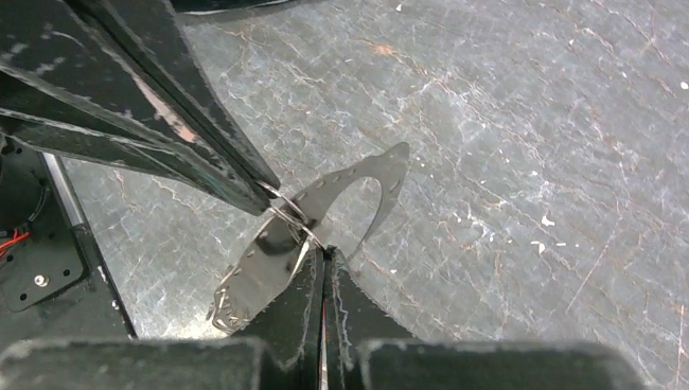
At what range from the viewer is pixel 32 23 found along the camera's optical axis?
81 mm

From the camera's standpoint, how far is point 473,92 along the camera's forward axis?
452 millimetres

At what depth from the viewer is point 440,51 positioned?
471 mm

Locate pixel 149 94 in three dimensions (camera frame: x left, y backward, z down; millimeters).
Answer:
(45, -104, -23)

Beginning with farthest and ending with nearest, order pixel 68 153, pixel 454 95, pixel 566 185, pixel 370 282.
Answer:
pixel 454 95, pixel 566 185, pixel 370 282, pixel 68 153

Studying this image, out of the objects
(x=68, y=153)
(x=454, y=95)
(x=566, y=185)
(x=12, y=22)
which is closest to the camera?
(x=12, y=22)

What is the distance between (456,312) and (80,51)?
13.54 inches

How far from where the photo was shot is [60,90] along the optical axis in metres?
0.09

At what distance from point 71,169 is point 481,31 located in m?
0.43

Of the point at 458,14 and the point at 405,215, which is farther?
the point at 458,14

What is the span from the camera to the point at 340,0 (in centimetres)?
49.8

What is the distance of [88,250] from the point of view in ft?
1.31

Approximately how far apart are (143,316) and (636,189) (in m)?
0.44

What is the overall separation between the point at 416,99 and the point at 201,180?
0.34 m

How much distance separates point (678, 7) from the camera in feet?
1.59

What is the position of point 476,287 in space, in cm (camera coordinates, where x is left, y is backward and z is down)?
(-11.0, -38.3, 7.7)

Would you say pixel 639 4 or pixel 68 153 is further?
pixel 639 4

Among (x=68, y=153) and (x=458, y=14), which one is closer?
(x=68, y=153)

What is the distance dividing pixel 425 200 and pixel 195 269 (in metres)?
0.21

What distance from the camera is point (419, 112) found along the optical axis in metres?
0.45

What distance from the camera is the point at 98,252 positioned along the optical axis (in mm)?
401

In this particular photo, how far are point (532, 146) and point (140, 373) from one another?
0.44 meters

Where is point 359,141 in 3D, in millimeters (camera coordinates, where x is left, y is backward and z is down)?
(-14, -435, -50)
